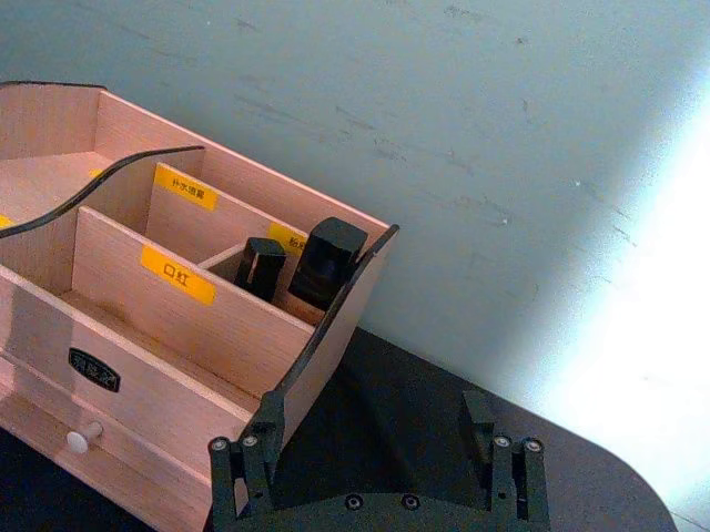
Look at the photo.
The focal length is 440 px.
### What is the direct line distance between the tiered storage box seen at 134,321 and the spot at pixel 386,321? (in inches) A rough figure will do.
Roughly 10 inches.

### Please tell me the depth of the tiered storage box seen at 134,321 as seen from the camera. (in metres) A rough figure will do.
Roughly 0.27 metres.

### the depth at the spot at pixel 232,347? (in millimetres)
Roughly 248 millimetres.

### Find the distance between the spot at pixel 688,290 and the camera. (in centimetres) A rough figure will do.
Roughly 37 centimetres.

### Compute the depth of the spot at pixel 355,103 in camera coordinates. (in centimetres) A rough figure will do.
Roughly 38 centimetres.

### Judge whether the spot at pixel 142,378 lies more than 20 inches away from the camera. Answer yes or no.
No.

